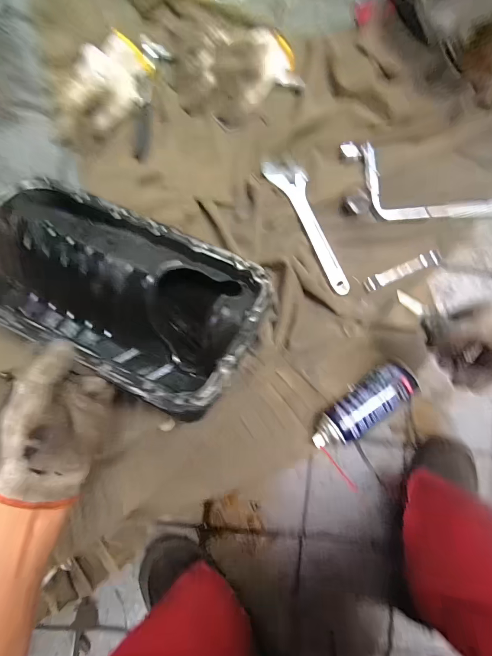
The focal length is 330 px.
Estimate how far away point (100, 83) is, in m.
0.499
